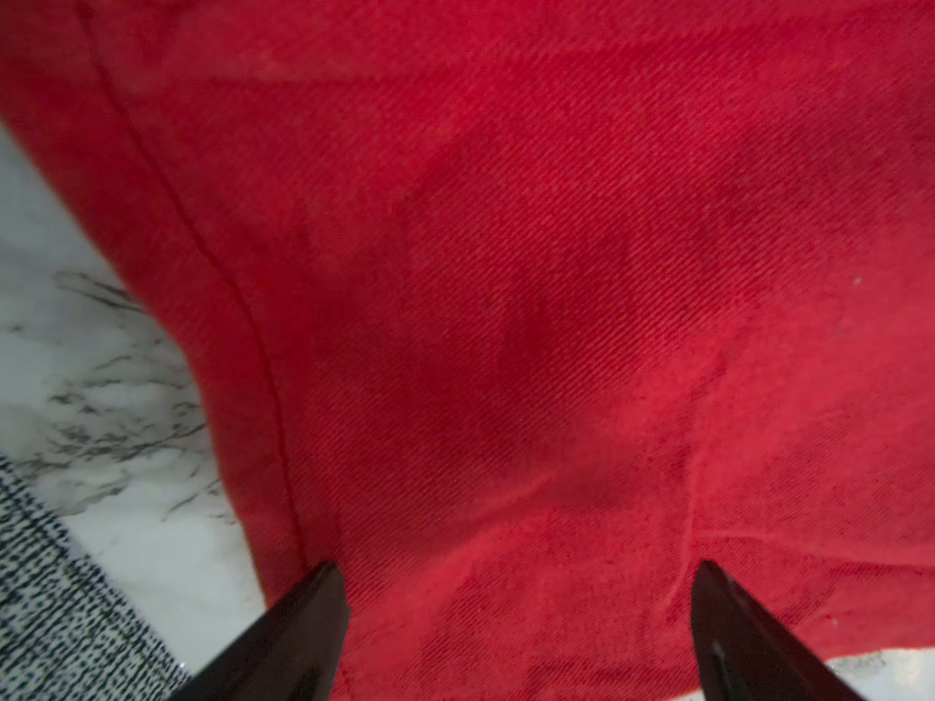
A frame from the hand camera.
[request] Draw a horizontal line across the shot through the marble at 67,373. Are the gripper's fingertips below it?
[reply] yes
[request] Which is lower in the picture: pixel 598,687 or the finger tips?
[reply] pixel 598,687
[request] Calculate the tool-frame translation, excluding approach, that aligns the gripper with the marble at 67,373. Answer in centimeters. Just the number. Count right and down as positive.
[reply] [-10.6, -4.3]
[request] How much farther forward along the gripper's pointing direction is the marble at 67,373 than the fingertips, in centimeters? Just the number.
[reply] 2.0
